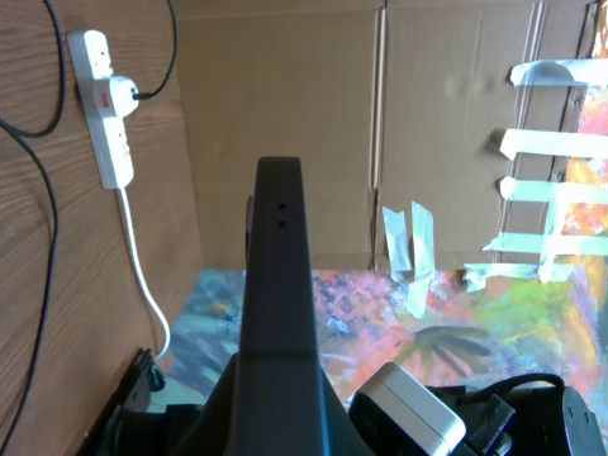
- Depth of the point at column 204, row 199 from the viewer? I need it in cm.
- Roughly 101 centimetres.
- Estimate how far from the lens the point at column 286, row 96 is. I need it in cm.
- About 91 centimetres from the camera.
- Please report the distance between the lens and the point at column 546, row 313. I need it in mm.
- Depth: 1108 millimetres.
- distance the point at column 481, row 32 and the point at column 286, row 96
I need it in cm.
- They're about 42 centimetres apart.
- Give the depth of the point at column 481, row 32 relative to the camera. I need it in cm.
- 85 centimetres or so.
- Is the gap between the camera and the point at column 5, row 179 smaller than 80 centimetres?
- Yes.
